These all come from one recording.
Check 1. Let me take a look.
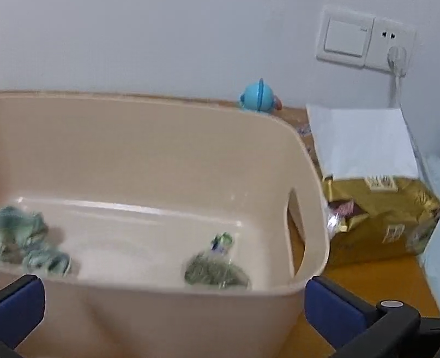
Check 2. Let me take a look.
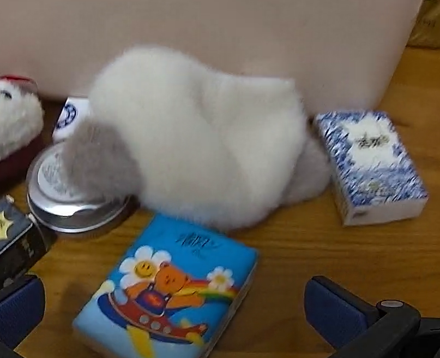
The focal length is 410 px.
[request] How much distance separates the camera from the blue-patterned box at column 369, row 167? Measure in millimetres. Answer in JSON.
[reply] {"answer_mm": 194}
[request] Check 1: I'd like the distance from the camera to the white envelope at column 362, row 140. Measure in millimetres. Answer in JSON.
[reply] {"answer_mm": 400}
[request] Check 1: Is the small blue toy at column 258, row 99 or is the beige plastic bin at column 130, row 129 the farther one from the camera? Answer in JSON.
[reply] {"answer": "small blue toy"}
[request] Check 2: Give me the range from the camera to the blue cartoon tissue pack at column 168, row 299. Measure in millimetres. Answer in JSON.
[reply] {"answer_mm": 145}
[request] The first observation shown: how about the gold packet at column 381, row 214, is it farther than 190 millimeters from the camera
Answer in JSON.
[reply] {"answer": true}
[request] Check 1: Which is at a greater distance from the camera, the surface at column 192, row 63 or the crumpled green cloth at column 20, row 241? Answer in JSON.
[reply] {"answer": "surface at column 192, row 63"}
